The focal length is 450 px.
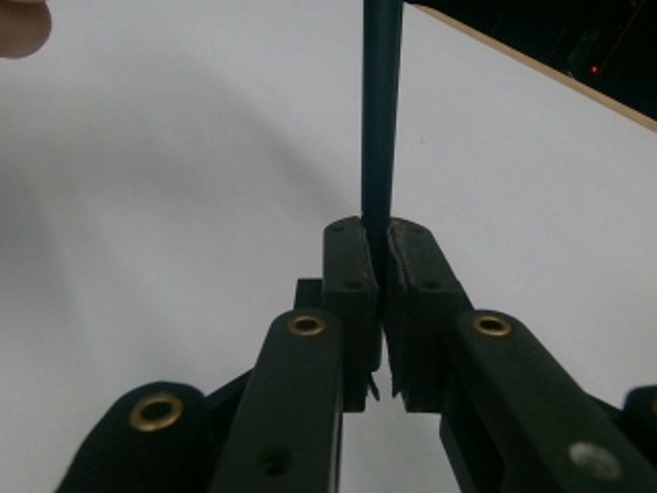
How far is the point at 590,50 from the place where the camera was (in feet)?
5.59

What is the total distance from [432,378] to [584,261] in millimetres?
170

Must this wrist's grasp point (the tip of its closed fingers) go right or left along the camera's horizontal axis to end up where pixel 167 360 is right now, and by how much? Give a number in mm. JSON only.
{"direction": "left", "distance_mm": 62}

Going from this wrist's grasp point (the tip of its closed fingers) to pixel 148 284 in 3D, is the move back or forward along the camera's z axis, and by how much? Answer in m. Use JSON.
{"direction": "forward", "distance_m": 0.049}

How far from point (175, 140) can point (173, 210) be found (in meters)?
0.06

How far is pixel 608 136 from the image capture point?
1.087 feet

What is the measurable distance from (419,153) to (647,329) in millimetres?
144

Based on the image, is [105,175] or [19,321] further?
[105,175]

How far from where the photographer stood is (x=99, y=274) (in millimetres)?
161

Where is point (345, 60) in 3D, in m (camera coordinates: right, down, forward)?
(0.014, -0.145, 0.346)

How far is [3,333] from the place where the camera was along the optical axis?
5.45 inches

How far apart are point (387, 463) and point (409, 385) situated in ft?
0.20

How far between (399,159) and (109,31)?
0.739 ft

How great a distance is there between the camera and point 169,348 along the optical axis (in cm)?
14.4

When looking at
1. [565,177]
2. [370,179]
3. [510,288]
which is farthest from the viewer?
[565,177]

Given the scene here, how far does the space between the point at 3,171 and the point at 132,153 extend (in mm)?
52

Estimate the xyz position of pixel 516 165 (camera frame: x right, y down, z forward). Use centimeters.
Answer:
(11.6, -5.0, 27.1)

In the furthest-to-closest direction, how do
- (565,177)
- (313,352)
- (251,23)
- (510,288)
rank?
(251,23) → (565,177) → (510,288) → (313,352)

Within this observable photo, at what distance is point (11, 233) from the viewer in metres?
0.17

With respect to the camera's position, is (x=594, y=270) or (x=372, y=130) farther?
(x=594, y=270)

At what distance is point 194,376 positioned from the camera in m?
0.14

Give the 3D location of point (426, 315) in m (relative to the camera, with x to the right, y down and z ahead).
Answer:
(0.016, 0.011, 0.072)

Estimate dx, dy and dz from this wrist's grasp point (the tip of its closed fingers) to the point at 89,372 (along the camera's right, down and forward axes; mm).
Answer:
(-82, 31, 22)

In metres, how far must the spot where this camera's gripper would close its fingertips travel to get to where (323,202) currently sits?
0.10

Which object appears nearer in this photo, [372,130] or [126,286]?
[372,130]

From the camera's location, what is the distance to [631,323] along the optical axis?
7.27 inches

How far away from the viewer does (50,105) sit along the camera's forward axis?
0.768 ft
